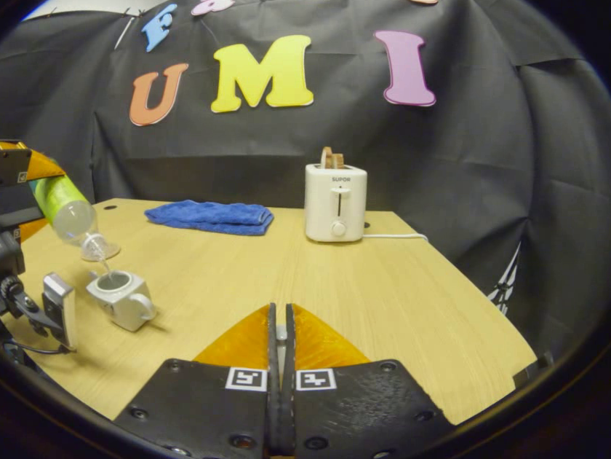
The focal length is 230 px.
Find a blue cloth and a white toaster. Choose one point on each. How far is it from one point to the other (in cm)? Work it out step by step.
Blue cloth: at (239, 219), depth ≈ 55.0 cm
White toaster: at (336, 186), depth ≈ 44.1 cm
Difference in the image plane ≈ 22.4 cm
Depth difference = 55.0 - 44.1 = 10.9 cm
Straight-line distance = √(difference in the image plane² + depth difference²) = √(22.4² + 10.9²) = 24.9 cm
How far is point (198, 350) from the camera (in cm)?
17.8
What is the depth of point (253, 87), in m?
0.660
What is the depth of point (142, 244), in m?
0.431
